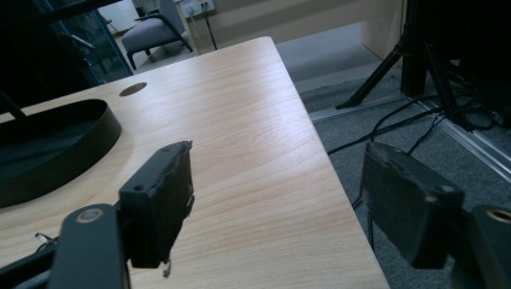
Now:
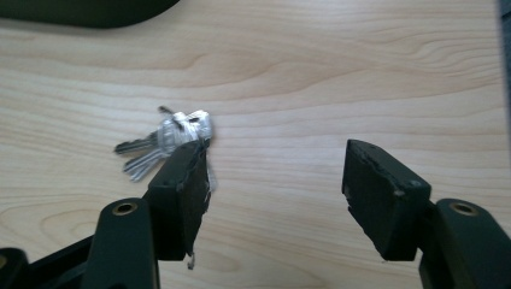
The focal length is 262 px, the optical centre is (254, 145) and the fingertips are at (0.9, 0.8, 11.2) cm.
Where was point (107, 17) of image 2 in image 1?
[27, 191]
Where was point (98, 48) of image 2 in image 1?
[16, 215]
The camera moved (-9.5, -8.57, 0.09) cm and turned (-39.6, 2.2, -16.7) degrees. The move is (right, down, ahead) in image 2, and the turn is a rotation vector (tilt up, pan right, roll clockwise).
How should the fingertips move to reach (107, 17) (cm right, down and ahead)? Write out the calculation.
In image 1: (27, 191)
Lens distortion: small
Corrected for the turn = (27, 191) rotated by (39.6, -2.2, 16.7) degrees = (-25, -102)
Parallax in x = -25 - 107 = -132 px
Pixels from centre = -25 - 254 = -279 px
Depth = (focal length * move right - pixels from centre * move ahead) / parallax = (262 * (-9.5) - (-279) * 0.09) / (-132) = (-2489 - (-25.11)) / (-132) = -2463.89 / (-132) = 18.7 cm
Right of the camera = (x - centre x) * depth / focal length = (107 - 254) * 18.7 / 262 = -10.5 cm
Down from the camera = (y - centre y) * depth / focal length = (17 - 145) * 18.7 / 262 = -9.1 cm
Offset = (right, down, depth) - fingertips = (-10.5, -9.1, 18.7) - (0.9, 0.8, 11.2) = (-11.4, -9.9, 7.5) cm
Between the fingers? no
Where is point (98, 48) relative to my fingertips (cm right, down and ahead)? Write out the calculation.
In image 1: (16, 215)
Lens distortion: small
Corrected for the turn = (16, 215) rotated by (39.6, -2.2, 16.7) degrees = (-29, -68)
Parallax in x = -29 - 98 = -127 px
Pixels from centre = -29 - 254 = -283 px
Depth = (focal length * move right - pixels from centre * move ahead) / parallax = (262 * (-9.5) - (-283) * 0.09) / (-127) = (-2489 - (-25.47)) / (-127) = -2463.53 / (-127) = 19.4 cm
Right of the camera = (x - centre x) * depth / focal length = (98 - 254) * 19.4 / 262 = -11.6 cm
Down from the camera = (y - centre y) * depth / focal length = (48 - 145) * 19.4 / 262 = -7.2 cm
Offset = (right, down, depth) - fingertips = (-11.6, -7.2, 19.4) - (0.9, 0.8, 11.2) = (-12.5, -8.0, 8.2) cm
Between the fingers? no
